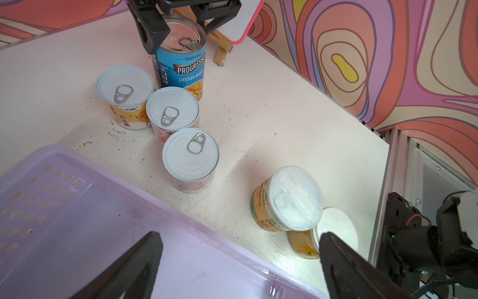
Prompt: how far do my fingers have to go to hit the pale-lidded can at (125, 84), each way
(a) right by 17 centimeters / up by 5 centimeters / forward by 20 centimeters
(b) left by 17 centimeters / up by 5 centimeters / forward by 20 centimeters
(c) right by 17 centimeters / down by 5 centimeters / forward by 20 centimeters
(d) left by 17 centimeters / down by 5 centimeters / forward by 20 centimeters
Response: b

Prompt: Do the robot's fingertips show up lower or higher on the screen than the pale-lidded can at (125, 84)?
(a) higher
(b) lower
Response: b

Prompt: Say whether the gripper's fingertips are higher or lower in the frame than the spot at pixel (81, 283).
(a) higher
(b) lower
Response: a

